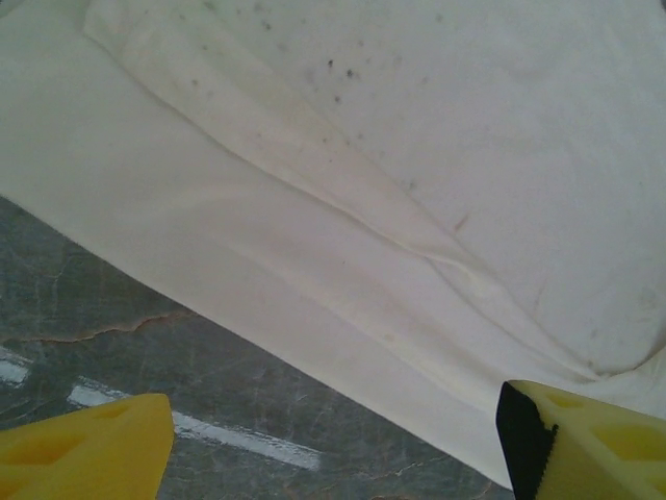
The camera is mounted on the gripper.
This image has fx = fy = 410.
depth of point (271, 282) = 0.193 meters.
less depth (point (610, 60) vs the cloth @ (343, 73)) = The cloth @ (343, 73).
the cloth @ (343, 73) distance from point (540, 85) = 0.135 meters.
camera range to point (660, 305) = 0.338 meters.
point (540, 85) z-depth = 0.249 meters.
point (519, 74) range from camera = 0.240 meters.
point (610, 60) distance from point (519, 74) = 0.086 meters.
